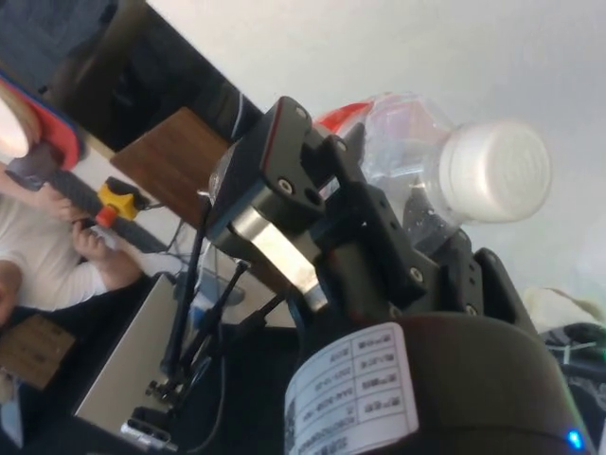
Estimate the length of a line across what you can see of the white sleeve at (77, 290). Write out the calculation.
True span ~ 10.7 cm
Edge pixels: (70, 273), (82, 301)
Span in the image = sqrt((82 - 70)**2 + (301 - 273)**2) = 30 px
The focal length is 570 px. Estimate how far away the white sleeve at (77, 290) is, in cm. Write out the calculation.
Distance from the camera = focal length * true span / span in the image = 570 * 10.7 / 30 = 203.3 cm
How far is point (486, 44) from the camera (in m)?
0.530
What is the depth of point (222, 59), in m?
0.717
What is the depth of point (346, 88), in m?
0.663
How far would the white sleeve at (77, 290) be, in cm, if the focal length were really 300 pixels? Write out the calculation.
Distance from the camera = focal length * true span / span in the image = 300 * 10.7 / 30 = 107.0 cm
